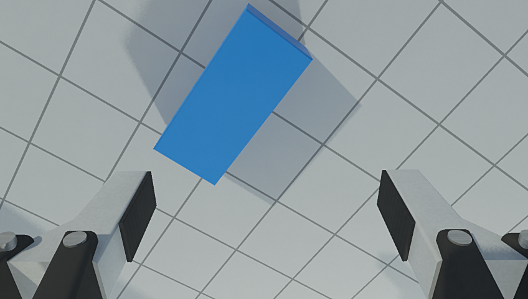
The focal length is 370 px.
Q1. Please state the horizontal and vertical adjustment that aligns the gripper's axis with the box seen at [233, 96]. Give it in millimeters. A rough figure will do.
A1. left by 16 mm, up by 0 mm

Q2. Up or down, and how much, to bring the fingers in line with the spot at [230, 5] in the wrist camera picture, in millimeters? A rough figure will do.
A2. up by 39 mm

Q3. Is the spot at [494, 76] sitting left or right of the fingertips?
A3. right

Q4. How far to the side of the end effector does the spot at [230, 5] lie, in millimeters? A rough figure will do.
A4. left by 19 mm

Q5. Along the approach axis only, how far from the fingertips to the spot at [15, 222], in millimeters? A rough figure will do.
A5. about 111 mm

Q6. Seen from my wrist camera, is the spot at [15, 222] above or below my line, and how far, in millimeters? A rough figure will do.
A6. down by 100 mm

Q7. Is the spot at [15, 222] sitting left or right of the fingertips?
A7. left

